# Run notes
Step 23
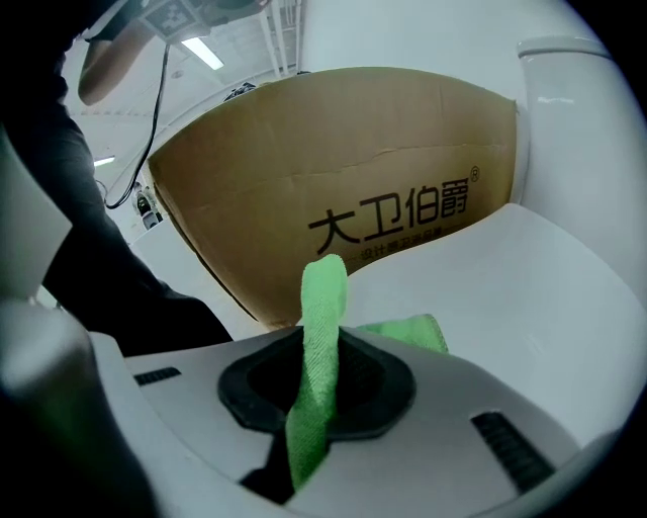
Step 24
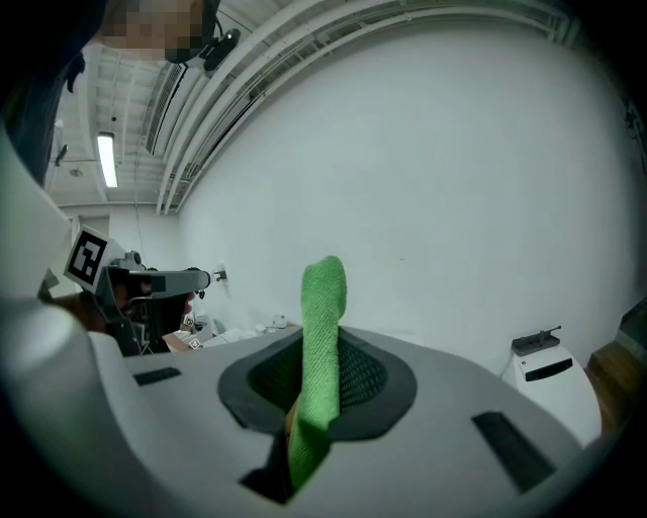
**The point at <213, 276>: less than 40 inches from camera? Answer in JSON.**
{"result": false}

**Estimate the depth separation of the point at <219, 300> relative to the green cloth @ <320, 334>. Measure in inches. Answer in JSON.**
{"result_in": 64.7}

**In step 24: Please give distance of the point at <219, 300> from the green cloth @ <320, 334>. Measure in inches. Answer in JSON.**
{"result_in": 87.3}

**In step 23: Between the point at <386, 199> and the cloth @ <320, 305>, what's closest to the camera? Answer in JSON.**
{"result": "cloth @ <320, 305>"}

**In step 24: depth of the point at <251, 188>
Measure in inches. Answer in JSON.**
{"result_in": 46.6}

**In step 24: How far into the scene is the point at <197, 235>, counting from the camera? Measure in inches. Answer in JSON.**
{"result_in": 77.4}

